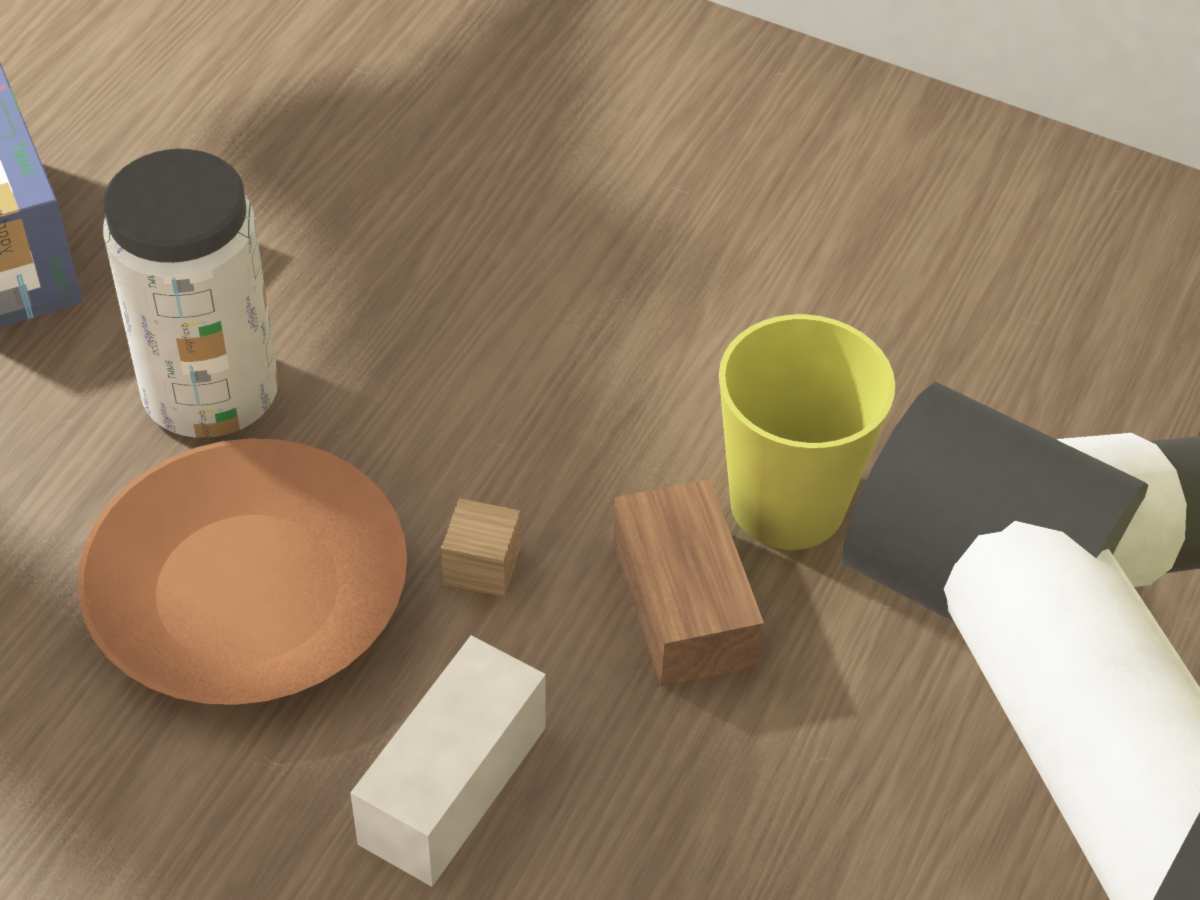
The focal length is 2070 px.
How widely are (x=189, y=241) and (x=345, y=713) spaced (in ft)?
0.778

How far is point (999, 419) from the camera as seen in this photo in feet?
2.519

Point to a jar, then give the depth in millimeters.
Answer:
(191,291), 1002 millimeters

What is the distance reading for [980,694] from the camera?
1.006 meters

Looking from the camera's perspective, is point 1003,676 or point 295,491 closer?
point 1003,676

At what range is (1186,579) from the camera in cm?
105.2

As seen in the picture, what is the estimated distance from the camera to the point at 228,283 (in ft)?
3.315

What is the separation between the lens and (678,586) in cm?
99.6

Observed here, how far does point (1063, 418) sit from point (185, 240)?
0.475 meters

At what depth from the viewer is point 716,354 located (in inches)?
44.90

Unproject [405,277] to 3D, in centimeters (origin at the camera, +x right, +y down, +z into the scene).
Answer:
(-11.0, -9.8, 117.2)

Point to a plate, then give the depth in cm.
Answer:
(242,571), 103.6 cm

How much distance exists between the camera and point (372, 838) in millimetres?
933

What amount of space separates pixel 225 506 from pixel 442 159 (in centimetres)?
28.5

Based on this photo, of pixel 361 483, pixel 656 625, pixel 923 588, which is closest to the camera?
pixel 923 588

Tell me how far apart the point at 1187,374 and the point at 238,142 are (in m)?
0.568

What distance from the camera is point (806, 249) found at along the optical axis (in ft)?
3.914

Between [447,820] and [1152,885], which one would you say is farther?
[447,820]

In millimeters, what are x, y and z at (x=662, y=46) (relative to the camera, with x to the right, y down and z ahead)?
(39, -254, 1302)
